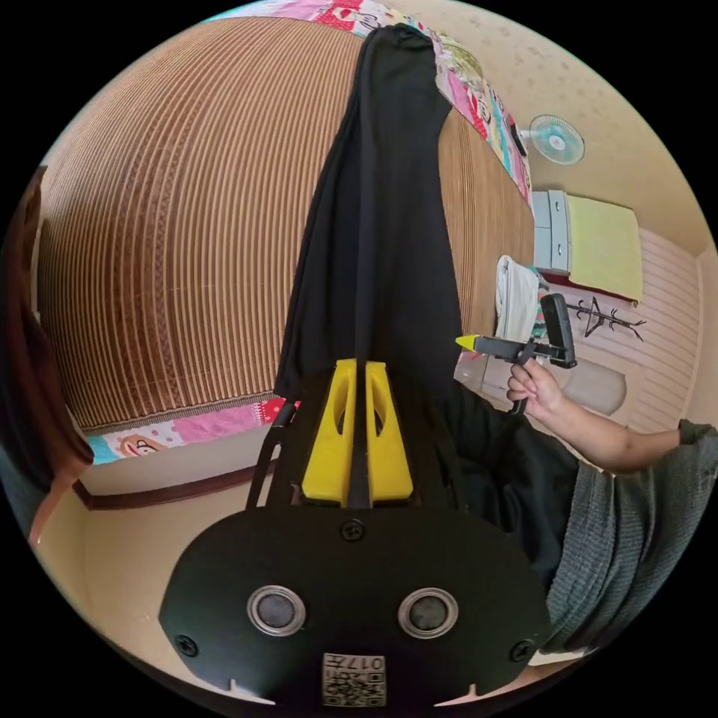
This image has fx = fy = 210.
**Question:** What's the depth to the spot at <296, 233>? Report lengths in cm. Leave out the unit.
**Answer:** 21.0

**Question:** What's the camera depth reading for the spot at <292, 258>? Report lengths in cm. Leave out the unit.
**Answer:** 21.9

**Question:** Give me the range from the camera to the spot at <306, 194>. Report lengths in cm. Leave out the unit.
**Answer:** 19.8

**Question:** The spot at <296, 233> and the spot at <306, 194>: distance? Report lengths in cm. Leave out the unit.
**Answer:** 5.5

